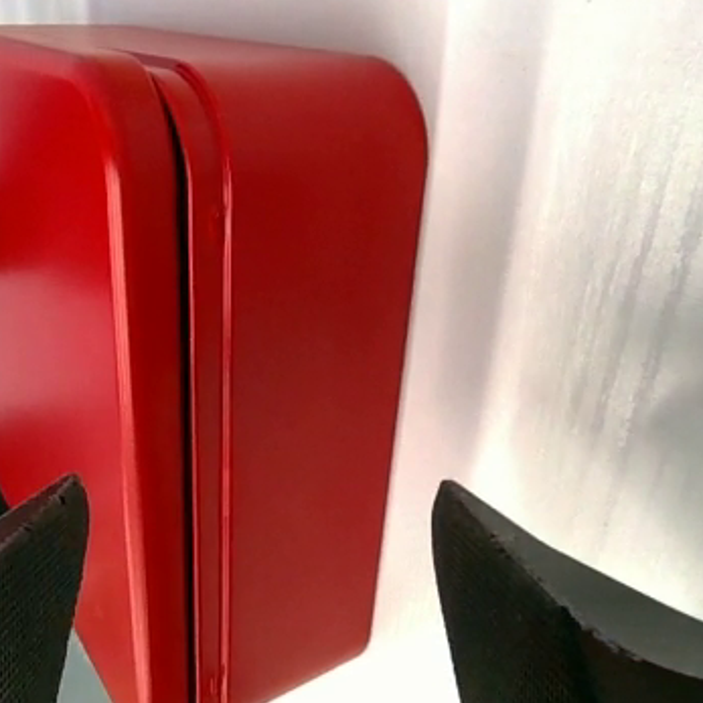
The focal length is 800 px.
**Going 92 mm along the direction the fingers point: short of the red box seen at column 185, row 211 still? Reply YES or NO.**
NO

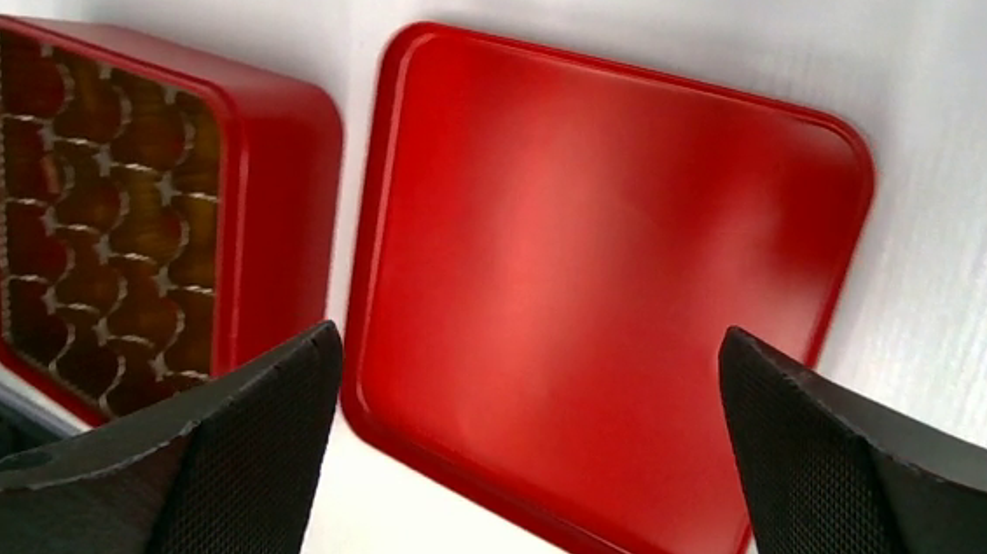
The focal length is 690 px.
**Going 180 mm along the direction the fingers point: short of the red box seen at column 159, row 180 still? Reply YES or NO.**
NO

